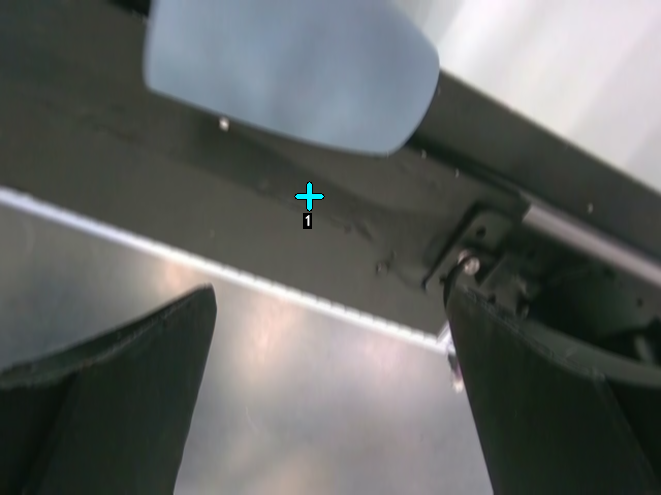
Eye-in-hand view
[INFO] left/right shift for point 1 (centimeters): 1.3 left
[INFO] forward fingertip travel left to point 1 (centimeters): 9.4
